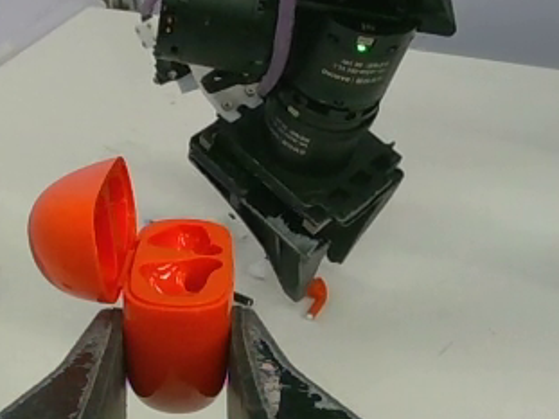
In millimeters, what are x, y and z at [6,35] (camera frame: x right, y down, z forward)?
(-324, -208, 805)

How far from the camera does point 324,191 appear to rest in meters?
0.394

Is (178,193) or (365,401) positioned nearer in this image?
(365,401)

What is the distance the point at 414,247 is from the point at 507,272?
0.065 m

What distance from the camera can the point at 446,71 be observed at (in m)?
0.729

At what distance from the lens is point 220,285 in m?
0.127

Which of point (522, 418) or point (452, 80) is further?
point (452, 80)

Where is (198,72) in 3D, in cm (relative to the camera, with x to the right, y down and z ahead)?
(-4.6, -7.6, 38.9)

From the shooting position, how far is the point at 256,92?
38.4 cm

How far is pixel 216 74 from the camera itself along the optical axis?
1.247ft

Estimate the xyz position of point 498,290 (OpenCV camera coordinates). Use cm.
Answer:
(14.5, 5.5, 49.0)

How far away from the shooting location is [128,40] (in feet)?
2.714

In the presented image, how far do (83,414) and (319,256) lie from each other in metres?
0.329

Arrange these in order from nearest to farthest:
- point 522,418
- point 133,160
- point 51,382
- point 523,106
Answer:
point 51,382 → point 522,418 → point 133,160 → point 523,106

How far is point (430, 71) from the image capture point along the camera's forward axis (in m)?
0.730

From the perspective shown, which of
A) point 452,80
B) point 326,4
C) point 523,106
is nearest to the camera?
point 326,4

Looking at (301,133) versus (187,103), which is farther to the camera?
(187,103)

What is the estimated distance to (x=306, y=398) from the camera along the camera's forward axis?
0.097m

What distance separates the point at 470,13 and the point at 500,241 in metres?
0.363

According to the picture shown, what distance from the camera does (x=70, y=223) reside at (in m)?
0.121

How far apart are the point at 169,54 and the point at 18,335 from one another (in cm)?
24.5

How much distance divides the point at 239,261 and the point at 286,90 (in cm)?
19.2

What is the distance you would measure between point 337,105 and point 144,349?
0.244m
